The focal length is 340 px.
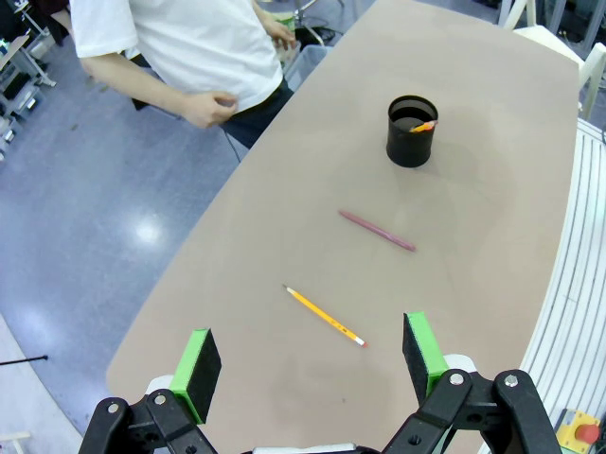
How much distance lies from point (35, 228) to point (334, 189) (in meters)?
2.540

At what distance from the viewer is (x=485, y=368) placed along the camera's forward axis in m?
0.436

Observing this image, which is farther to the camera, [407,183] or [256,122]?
[256,122]

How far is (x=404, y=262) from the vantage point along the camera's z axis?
0.525 metres

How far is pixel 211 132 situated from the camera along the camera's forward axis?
200.2 cm

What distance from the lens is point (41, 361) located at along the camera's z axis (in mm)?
1611

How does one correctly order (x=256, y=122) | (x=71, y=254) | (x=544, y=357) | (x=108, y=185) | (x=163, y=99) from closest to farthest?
1. (x=544, y=357)
2. (x=163, y=99)
3. (x=256, y=122)
4. (x=71, y=254)
5. (x=108, y=185)

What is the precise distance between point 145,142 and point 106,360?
4.629 ft

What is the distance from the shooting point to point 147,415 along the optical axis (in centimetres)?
9.1

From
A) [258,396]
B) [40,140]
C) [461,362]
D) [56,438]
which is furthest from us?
[40,140]

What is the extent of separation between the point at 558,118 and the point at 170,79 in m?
0.894

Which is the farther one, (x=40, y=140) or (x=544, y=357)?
(x=40, y=140)

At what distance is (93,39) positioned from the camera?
1.597 ft

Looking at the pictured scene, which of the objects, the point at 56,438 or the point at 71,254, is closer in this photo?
the point at 56,438

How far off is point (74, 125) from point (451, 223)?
10.044 ft

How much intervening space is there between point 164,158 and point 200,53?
4.862 feet

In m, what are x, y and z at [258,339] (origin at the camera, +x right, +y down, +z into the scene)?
(-0.072, 0.166, 0.517)

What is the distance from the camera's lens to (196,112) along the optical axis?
692 mm

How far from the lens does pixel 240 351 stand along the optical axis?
51.4 cm

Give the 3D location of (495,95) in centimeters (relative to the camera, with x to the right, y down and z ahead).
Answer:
(41.0, -29.8, 62.0)

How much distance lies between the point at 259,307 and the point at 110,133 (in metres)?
2.350

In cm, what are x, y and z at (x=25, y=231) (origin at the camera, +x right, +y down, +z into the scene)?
(-218.9, -1.5, 205.2)

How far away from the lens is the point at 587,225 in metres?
0.603
